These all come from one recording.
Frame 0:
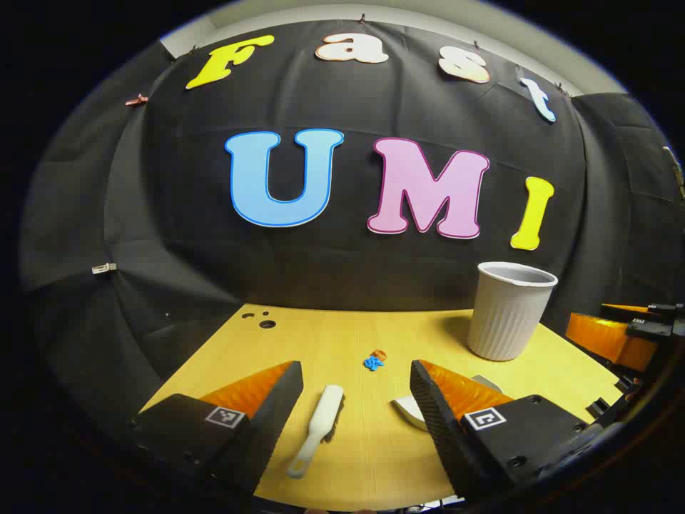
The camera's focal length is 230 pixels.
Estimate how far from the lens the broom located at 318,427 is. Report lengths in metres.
Around 0.260m.
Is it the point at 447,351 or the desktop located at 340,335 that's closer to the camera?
The point at 447,351.
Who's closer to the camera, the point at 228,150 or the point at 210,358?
The point at 210,358.
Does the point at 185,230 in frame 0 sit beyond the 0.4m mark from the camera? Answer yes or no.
Yes.
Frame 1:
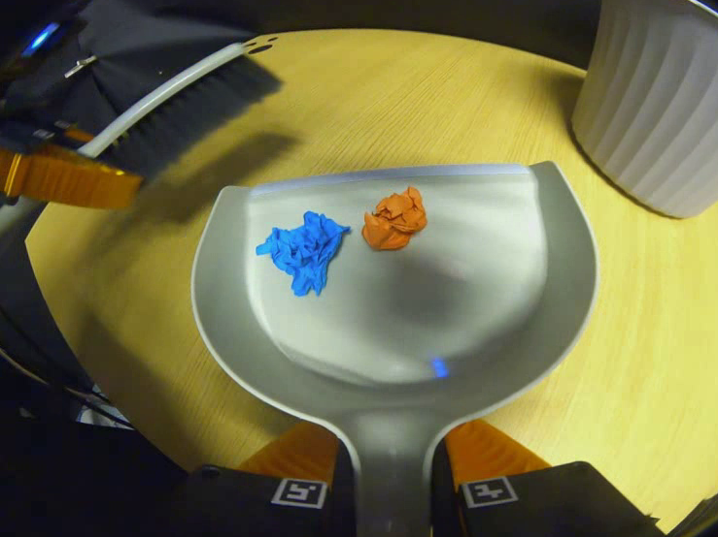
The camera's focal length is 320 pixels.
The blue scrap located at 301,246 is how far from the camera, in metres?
Around 0.175m.
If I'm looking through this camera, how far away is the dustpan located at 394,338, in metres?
Around 0.150m.
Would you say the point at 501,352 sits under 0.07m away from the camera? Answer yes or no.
No.
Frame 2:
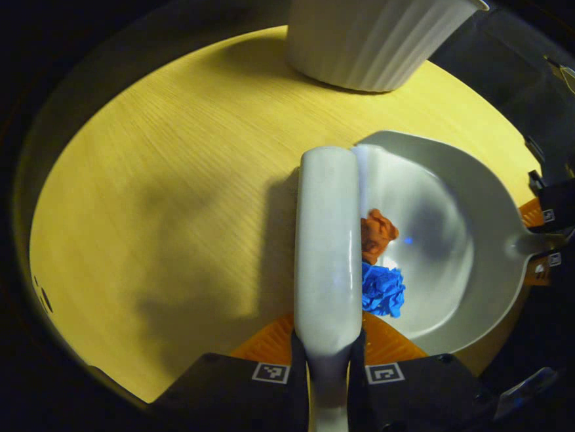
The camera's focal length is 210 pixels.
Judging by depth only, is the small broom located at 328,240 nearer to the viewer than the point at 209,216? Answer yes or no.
Yes.
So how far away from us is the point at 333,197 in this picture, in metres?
Around 0.119m.
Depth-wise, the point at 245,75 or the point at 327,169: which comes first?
The point at 327,169.
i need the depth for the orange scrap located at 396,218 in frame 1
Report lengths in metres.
Around 0.165m.
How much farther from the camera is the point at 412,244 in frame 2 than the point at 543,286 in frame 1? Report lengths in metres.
0.021m.
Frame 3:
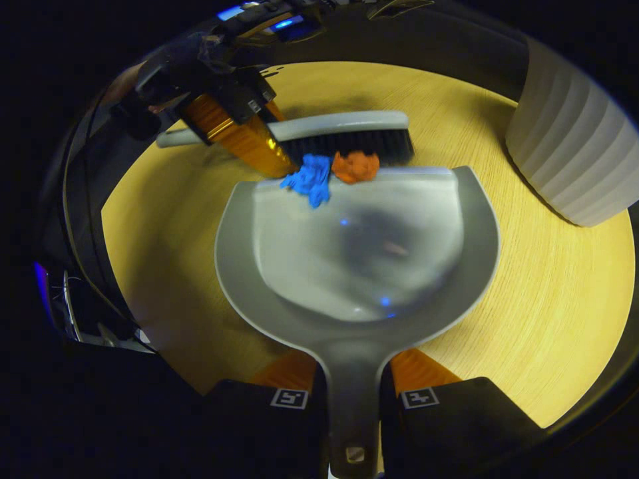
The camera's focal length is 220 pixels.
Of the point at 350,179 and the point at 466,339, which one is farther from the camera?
The point at 350,179.
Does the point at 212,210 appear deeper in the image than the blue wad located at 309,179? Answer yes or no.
Yes.
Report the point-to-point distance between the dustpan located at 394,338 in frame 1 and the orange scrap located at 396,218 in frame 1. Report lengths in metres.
Around 0.072m.
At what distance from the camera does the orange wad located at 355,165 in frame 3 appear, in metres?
Around 0.155m.
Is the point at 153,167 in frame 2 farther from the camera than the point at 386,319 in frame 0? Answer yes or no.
No.
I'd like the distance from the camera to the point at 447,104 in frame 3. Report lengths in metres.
Around 0.203m.
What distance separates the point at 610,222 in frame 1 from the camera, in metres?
Around 0.162m.
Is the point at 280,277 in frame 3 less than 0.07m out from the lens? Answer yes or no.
No.
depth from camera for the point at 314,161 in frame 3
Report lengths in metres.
Around 0.165m.
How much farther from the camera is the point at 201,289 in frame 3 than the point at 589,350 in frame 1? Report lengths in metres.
0.056m.
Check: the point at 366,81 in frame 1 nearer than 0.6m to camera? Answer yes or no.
Yes.
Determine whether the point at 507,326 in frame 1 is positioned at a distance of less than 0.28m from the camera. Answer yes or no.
Yes.
